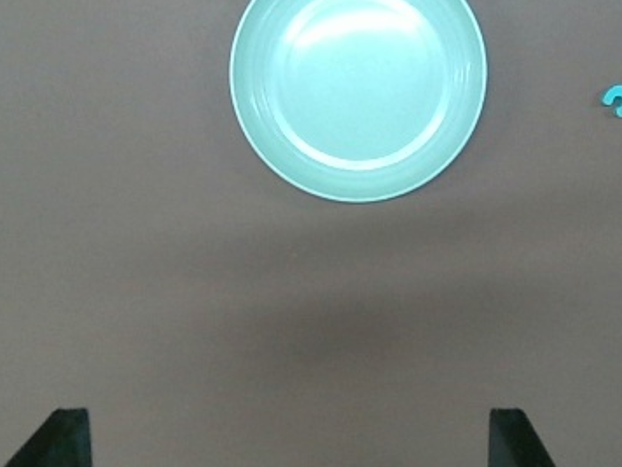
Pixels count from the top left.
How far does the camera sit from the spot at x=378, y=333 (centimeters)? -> 58.0 cm.
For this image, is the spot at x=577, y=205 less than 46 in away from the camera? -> Yes.
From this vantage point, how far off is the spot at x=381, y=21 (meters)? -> 0.516 m.
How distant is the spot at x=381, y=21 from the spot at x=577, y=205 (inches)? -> 8.5 in.
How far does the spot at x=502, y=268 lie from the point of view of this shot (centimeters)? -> 55.9 cm.
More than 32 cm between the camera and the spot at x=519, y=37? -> Yes.
